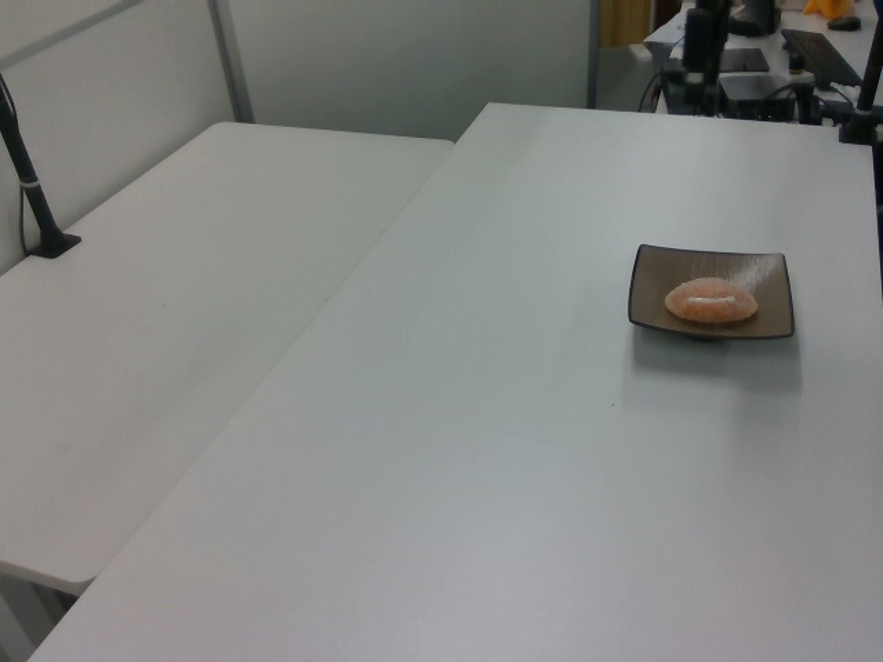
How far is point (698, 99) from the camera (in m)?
0.95
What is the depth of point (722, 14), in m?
0.93
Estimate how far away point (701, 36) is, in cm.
90.2
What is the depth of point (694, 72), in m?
0.94
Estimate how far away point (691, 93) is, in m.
0.95
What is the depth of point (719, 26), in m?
0.93
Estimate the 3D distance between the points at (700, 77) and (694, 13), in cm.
7.1
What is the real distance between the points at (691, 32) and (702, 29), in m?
0.01
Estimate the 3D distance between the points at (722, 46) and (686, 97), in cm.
10.0
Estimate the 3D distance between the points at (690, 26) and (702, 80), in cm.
6.6
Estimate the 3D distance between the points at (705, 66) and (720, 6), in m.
0.09
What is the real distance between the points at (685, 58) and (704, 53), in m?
0.02
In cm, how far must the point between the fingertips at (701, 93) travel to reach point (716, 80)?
4.5
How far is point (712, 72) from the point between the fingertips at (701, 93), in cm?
4.6
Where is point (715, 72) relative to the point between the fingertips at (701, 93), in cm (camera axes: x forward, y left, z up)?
2.4, -2.4, 3.2
